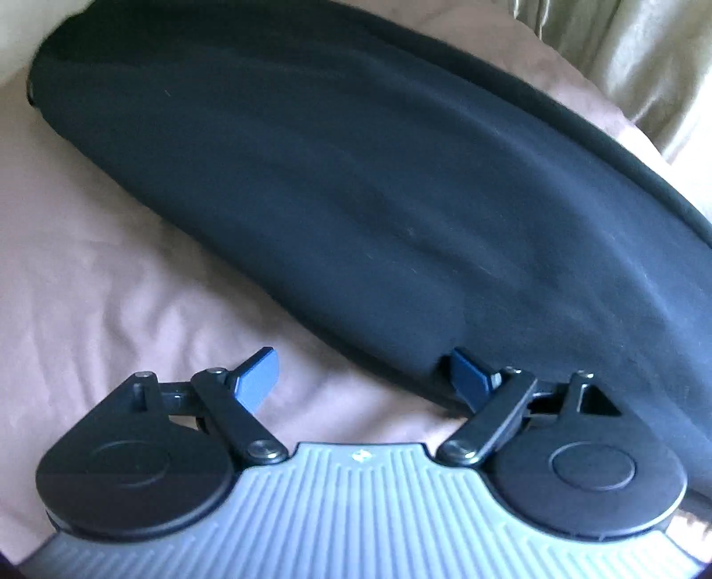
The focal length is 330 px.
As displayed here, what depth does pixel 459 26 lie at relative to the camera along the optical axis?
10.45 inches

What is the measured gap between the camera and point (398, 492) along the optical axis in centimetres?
5.4

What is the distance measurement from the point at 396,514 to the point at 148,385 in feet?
0.273

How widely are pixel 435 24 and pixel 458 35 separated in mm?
29

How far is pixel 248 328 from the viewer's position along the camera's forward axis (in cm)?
17.9

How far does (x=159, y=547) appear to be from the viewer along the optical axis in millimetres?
35

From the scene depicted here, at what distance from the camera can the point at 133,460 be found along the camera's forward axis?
0.052m

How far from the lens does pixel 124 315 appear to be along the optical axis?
0.552 ft

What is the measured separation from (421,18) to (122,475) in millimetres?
427

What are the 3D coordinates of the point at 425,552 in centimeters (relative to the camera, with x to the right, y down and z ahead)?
(1.0, 4.0, 4.0)

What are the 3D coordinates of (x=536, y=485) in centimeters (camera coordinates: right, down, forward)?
(3.4, 3.6, 5.0)

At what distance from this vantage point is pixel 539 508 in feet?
0.145

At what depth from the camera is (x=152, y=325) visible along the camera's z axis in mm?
170

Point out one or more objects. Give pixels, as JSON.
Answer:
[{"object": "dark navy garment", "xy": [356, 187]}]
